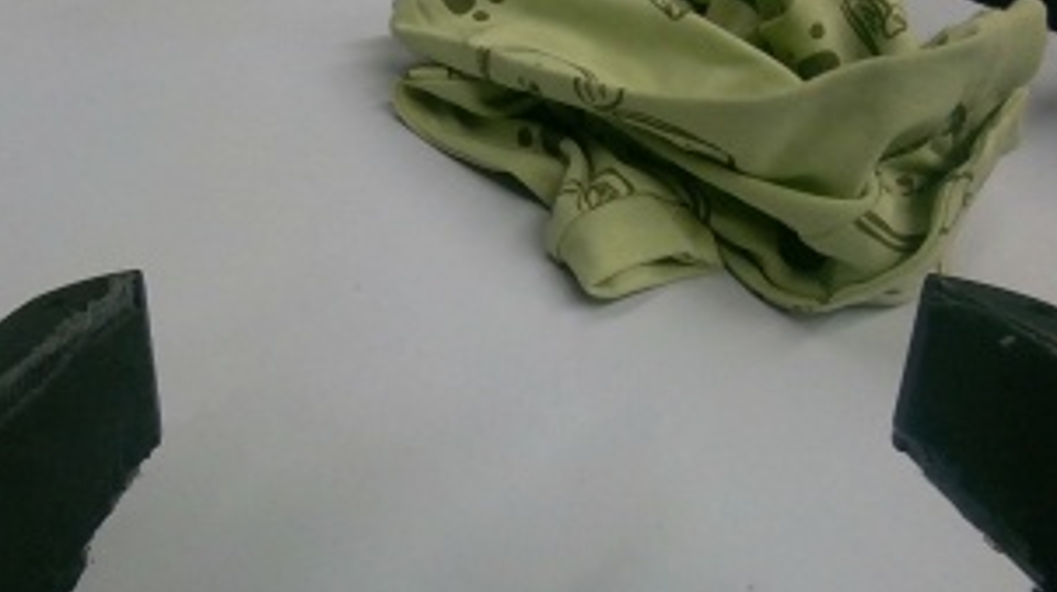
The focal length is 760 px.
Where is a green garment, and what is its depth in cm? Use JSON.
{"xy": [712, 162], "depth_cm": 23.4}
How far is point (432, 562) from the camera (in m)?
0.158
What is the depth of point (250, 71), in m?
0.298
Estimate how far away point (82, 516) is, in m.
0.069
